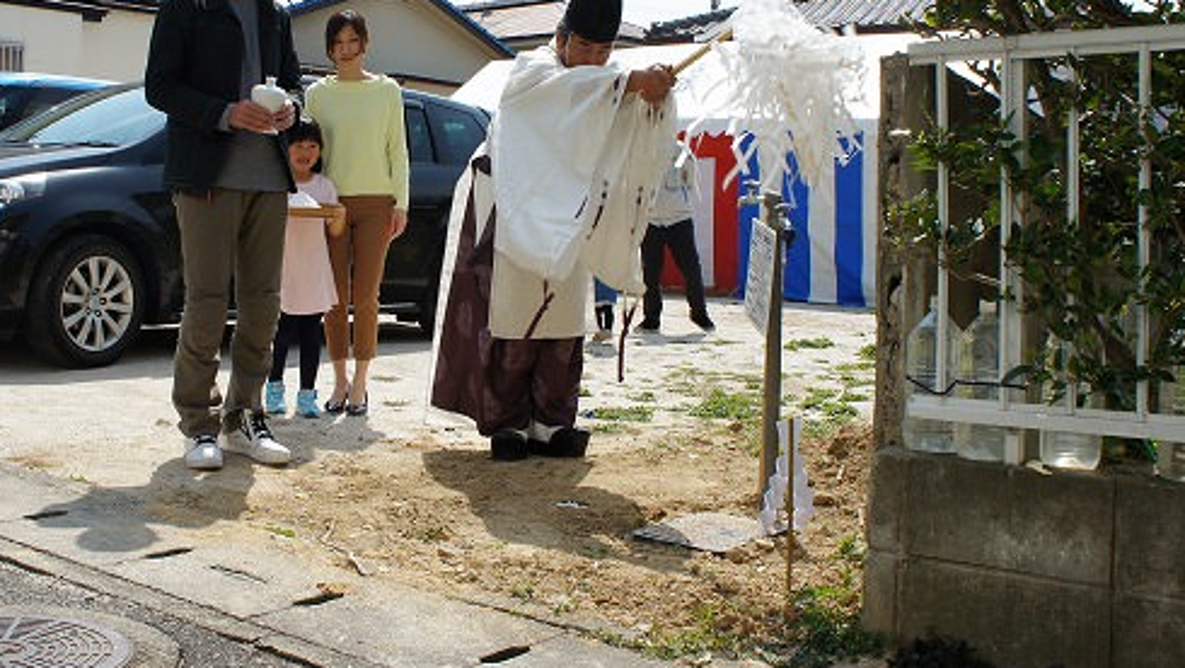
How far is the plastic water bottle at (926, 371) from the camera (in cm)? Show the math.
Endpoints: (935, 306), (928, 453)
Real size ≈ 33.9 cm
Apparent size = √((935 - 928)² + (453 - 306)²) = 147 px
Focal length ≈ 1490 px
Depth = focal length · real size / apparent size = 1490 · 33.9 / 147 = 343.6 cm
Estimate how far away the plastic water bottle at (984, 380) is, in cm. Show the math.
Endpoints: (981, 299), (980, 460)
Real size ≈ 37.1 cm
Apparent size = √((981 - 980)² + (460 - 299)²) = 161 px
Depth = focal length · real size / apparent size = 1490 · 37.1 / 161 = 343.3 cm
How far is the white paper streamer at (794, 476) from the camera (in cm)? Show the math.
Endpoints: (797, 416), (777, 534)
Real size ≈ 30.8 cm
Apparent size = √((797 - 777)² + (534 - 416)²) = 120 px
Depth = focal length · real size / apparent size = 1490 · 30.8 / 120 = 382.4 cm
